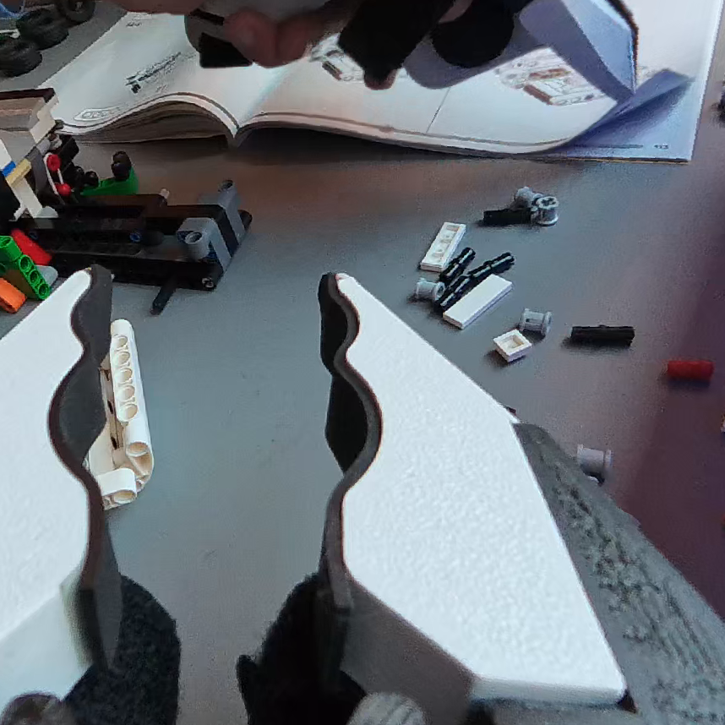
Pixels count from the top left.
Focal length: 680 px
**Looking at this photo, would you say the point at (431, 524) is nearer to the camera than the point at (149, 264)? (yes/no)**
Yes

**Which has the lower depth value, the point at (310, 532) or the point at (405, 438)?**
point at (405, 438)

**How much distance separates the camera from the point at (136, 252)? Give it in inches. Leave out the unit.**
10.9

